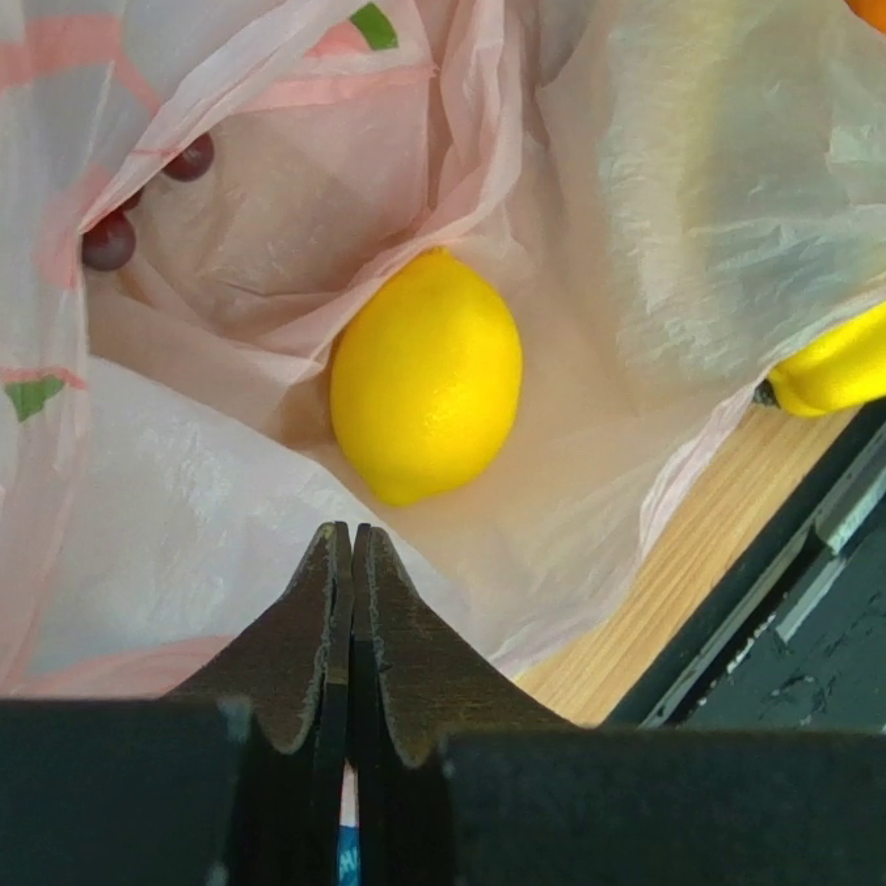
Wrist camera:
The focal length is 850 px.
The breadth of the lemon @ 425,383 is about 0.077 metres.
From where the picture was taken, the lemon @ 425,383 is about 0.281 metres away.
